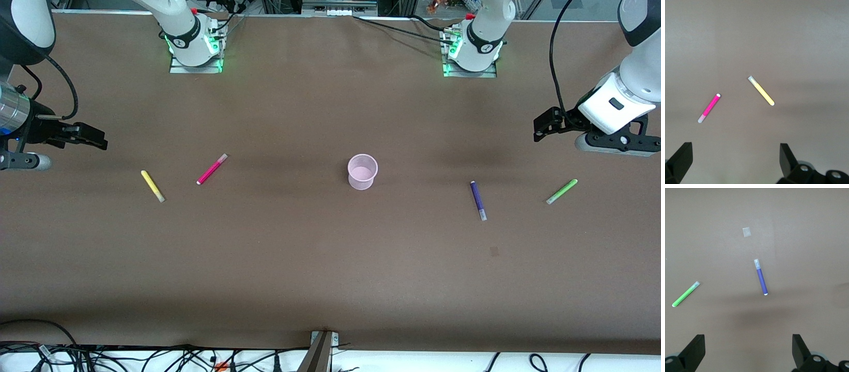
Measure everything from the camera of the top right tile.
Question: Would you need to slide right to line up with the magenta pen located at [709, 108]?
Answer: no

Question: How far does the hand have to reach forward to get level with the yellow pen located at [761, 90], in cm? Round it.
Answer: 36 centimeters

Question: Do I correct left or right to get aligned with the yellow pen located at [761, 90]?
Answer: right

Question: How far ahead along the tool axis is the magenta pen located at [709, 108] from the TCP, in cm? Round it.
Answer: 37 centimeters

